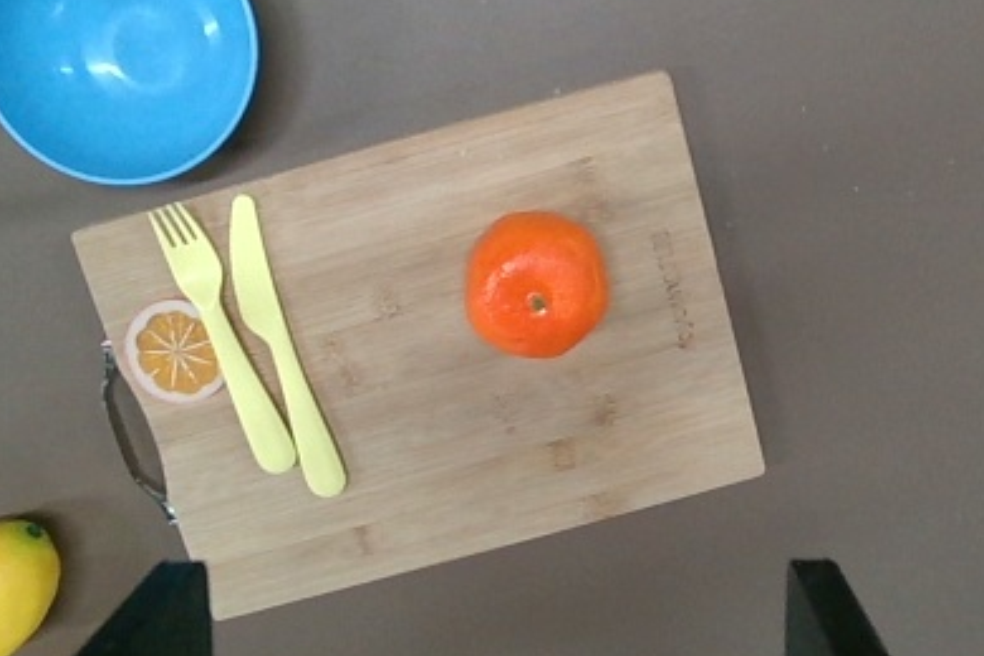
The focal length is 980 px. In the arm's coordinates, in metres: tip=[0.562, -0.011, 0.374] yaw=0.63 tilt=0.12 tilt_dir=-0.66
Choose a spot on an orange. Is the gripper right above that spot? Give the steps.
Orange: pixel (536, 271)
Where the gripper would land: (520, 192)
Offset right in the picture ≈ 0.007 m
Offset up in the picture ≈ -0.028 m
Picture right, in the arm's axes = (cos(yaw), sin(yaw)) = (cos(0.63), sin(0.63)) = (0.808, 0.589)
Picture up, in the arm's axes = (-sin(yaw), cos(yaw)) = (-0.589, 0.808)
Move = offset right * picture right + offset up * picture up = 0.007 * (0.808, 0.589) + (-0.028) * (-0.589, 0.808) = (0.022, -0.019) m
New position = tip + move = (0.562, -0.011) + (0.022, -0.019) = (0.584, -0.030) m
Length of the move = sqrt(0.022^2 + (-0.019)^2) = 0.029 m
Lined up (within 0.02 m)? 0.029 >= 0.02, so no
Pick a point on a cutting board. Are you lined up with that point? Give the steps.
Cutting board: pixel (480, 447)
Where the gripper would land: (520, 192)
Offset right in the picture ≈ -0.026 m
Offset up in the picture ≈ -0.143 m
Picture right, in the arm's axes = (cos(yaw), sin(yaw)) = (cos(0.63), sin(0.63)) = (0.808, 0.589)
Picture up, in the arm's axes = (-sin(yaw), cos(yaw)) = (-0.589, 0.808)
Move = offset right * picture right + offset up * picture up = -0.026 * (0.808, 0.589) + (-0.143) * (-0.589, 0.808) = (0.063, -0.131) m
New position = tip + move = (0.562, -0.011) + (0.063, -0.131) = (0.625, -0.142) m
Length of the move = sqrt(0.063^2 + (-0.131)^2) = 0.145 m
Lined up (within 0.02 m)? 0.145 >= 0.02, so no
